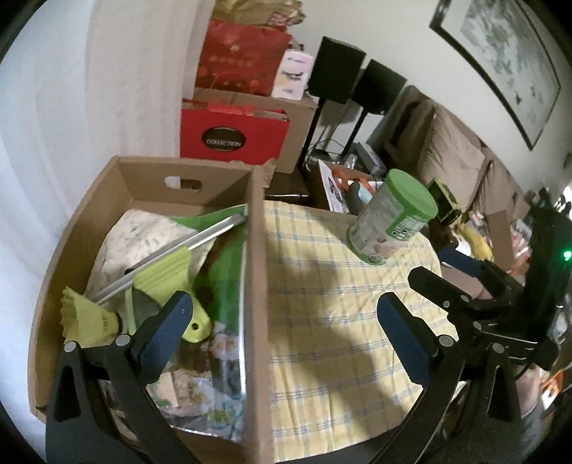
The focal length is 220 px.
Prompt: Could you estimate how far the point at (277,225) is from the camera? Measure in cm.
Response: 36.0 cm

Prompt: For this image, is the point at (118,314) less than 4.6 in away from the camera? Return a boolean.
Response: false

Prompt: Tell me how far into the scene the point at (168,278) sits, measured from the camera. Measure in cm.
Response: 20.0 cm

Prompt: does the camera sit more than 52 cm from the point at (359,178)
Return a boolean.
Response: true

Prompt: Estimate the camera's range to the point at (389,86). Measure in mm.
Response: 683 mm

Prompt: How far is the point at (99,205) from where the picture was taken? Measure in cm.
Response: 21.3 cm

